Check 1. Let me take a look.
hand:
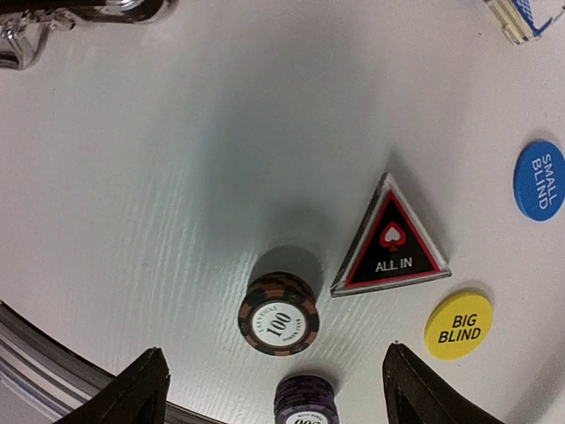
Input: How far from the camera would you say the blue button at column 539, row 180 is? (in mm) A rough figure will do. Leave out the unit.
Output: 138
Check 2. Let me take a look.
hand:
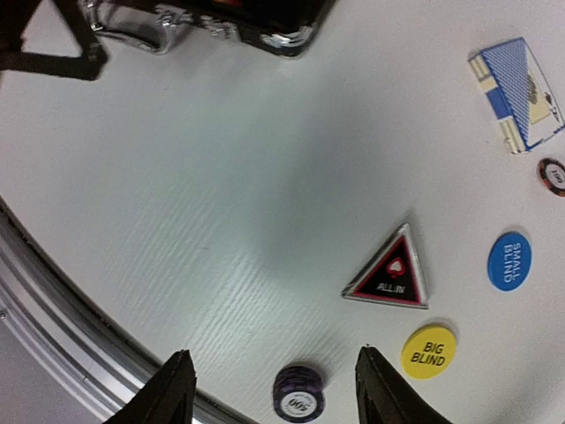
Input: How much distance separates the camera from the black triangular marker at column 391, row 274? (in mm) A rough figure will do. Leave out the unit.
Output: 207
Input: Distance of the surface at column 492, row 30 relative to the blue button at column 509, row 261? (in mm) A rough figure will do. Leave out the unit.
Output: 211
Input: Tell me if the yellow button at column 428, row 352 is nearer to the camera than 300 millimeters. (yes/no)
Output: Yes
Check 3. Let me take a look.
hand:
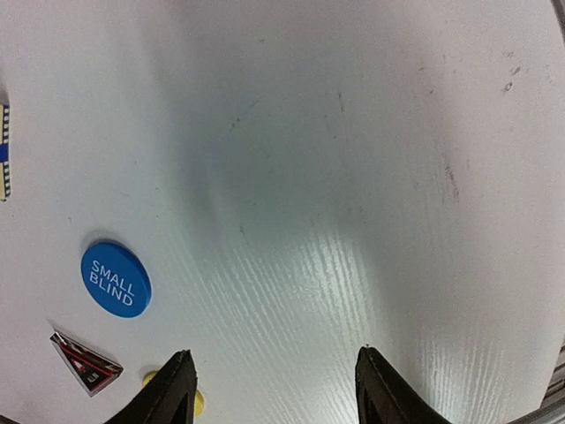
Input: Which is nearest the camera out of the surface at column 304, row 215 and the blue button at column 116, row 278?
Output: surface at column 304, row 215
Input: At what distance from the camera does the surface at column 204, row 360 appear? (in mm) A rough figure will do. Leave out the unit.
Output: 175
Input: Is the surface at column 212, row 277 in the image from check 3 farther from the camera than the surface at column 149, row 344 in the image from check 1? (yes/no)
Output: No
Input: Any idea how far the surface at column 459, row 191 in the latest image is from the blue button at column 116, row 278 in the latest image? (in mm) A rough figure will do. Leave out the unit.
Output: 187
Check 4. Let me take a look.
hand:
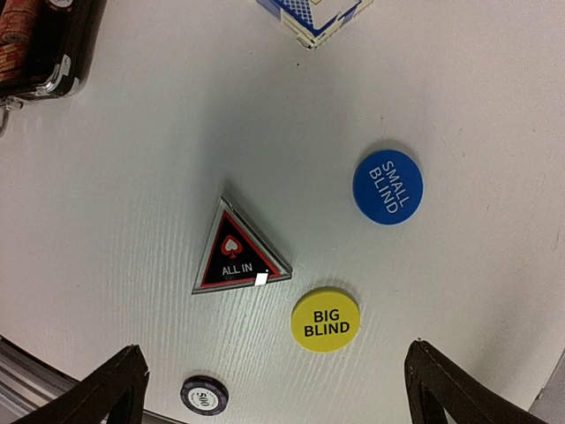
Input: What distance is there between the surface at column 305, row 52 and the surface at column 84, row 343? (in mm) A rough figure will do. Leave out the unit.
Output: 298
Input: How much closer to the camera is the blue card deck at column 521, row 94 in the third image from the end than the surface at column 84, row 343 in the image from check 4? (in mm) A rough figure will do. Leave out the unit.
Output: 39
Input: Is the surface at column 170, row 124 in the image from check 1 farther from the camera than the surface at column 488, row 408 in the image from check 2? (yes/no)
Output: No
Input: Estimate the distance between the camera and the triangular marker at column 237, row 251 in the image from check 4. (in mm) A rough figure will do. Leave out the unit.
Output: 197
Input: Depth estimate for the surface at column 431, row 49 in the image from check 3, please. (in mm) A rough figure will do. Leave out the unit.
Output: 106
